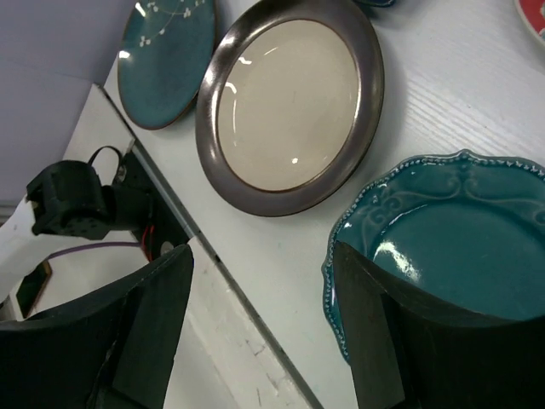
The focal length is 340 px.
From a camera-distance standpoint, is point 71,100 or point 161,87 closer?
point 161,87

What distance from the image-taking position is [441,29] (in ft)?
0.868

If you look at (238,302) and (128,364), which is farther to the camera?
(238,302)

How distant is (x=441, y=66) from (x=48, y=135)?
2.171 ft

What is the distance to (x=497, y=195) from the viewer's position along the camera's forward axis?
225 mm

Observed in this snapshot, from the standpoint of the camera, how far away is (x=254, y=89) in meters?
0.382

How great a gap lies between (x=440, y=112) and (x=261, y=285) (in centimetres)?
24.0

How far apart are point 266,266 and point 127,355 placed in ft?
0.931

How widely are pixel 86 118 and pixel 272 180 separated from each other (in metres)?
0.462

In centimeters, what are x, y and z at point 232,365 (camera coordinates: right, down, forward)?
(-4.7, 18.2, 38.4)

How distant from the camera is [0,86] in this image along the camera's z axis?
0.529 metres

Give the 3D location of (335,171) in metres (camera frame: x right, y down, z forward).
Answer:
(0.052, -0.030, 0.290)

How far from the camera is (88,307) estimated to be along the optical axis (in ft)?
0.259

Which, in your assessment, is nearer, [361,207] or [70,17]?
[361,207]

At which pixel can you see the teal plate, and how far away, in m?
[443, 247], 0.253 m

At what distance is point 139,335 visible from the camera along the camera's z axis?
9.0 cm

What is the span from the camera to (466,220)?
24.4 centimetres

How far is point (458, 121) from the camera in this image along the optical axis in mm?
255
